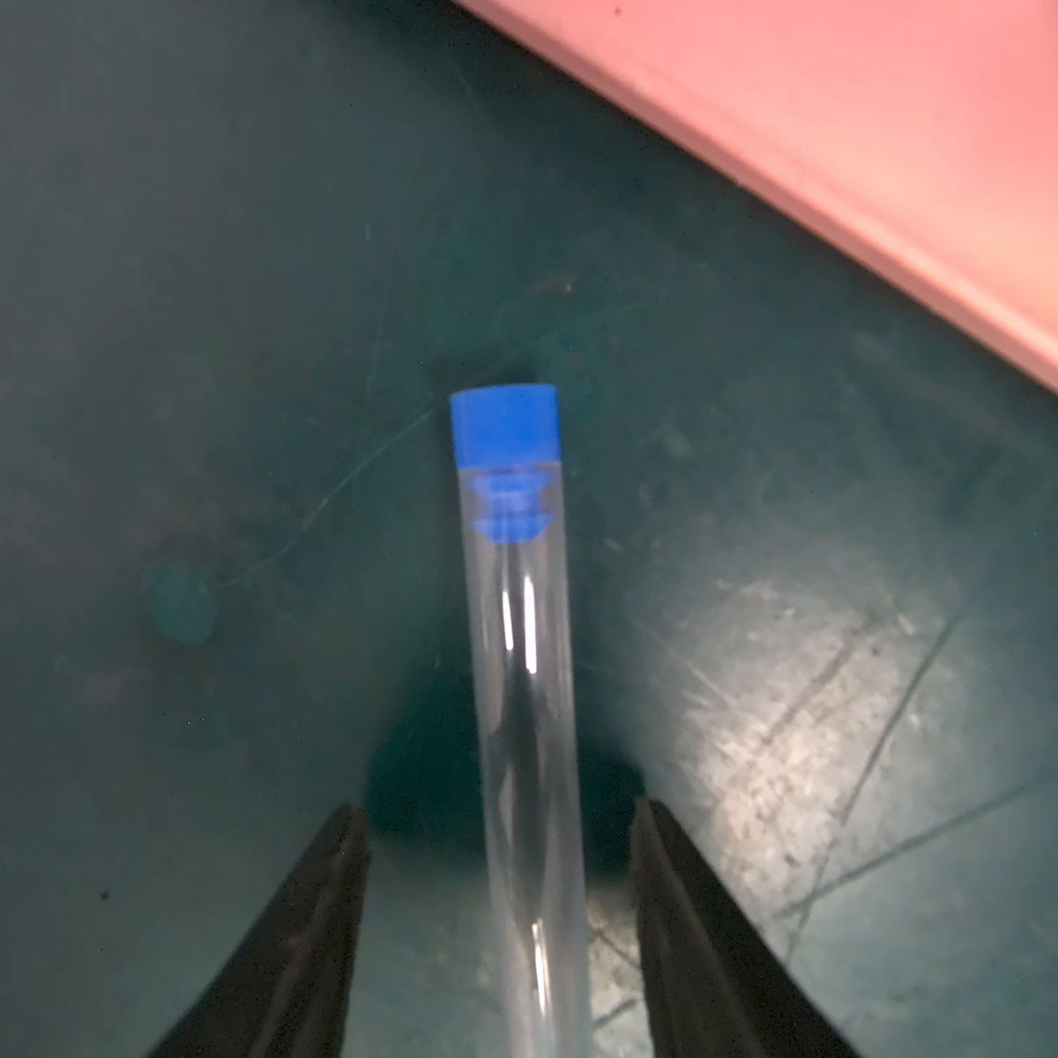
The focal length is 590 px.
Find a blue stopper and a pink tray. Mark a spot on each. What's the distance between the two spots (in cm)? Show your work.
Blue stopper: pixel (502, 416), depth ≈ 8.3 cm
Pink tray: pixel (956, 134), depth ≈ 7.8 cm
Offset across the image ≈ 6.9 cm
Depth offset = 8.3 - 7.8 = 0.5 cm
Distance = √(offset across the image² + depth offset²) = √(6.9² + 0.5²) = 6.9 cm
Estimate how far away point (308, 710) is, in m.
0.098
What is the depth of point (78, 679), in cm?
10.2
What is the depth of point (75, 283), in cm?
9.7
